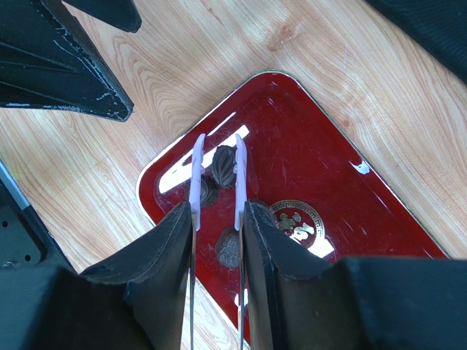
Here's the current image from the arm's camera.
Query: Sideways distance, fingertips to the red tray at (314, 179)? No need to be exact.
Result: right by 0.08 meters
Query: How far ahead, along the approach direction, is the red tray at (314, 179) from the gripper fingers? No need to be exact.
Result: 0.08 meters
Query: How far is it, along the gripper's heading, from the fingertips to the round ridged chocolate at (223, 163)? No need to be exact.
Result: 0.09 meters
Query: Gripper aimed at the round ridged chocolate at (223, 163), within 0.03 meters? Return a boolean.
Result: false
